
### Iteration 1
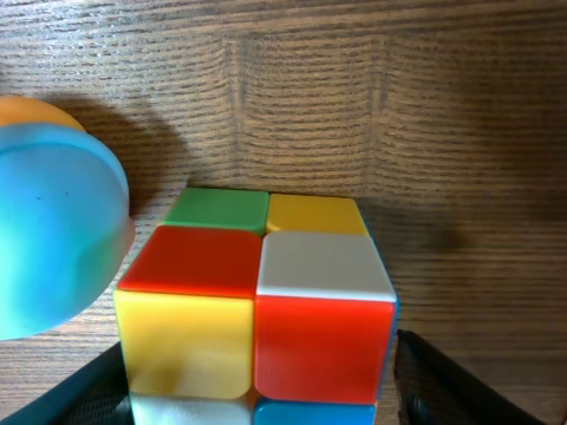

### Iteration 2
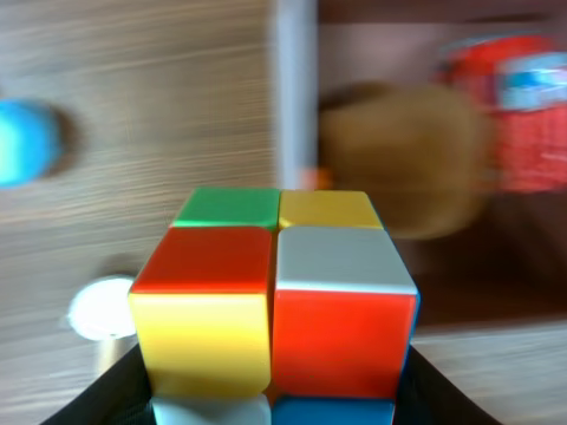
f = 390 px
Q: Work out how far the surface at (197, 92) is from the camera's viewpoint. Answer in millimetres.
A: 258 mm
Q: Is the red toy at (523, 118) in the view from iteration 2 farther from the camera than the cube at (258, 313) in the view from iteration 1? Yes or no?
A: yes
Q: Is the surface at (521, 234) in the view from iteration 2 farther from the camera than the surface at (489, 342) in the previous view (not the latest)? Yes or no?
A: yes
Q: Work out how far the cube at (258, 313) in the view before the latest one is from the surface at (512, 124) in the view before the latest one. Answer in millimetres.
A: 84 mm
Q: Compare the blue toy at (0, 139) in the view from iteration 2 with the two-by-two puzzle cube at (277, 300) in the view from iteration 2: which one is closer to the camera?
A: the two-by-two puzzle cube
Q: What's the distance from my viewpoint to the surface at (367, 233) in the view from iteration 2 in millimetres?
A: 83 mm
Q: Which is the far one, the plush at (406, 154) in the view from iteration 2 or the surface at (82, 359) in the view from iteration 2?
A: the surface at (82, 359) in the view from iteration 2
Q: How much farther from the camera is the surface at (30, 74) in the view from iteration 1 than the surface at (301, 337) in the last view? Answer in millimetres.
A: 30 mm
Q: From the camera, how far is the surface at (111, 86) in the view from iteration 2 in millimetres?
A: 251 mm
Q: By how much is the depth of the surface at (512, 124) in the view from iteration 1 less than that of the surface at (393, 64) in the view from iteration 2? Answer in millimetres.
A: 165 mm
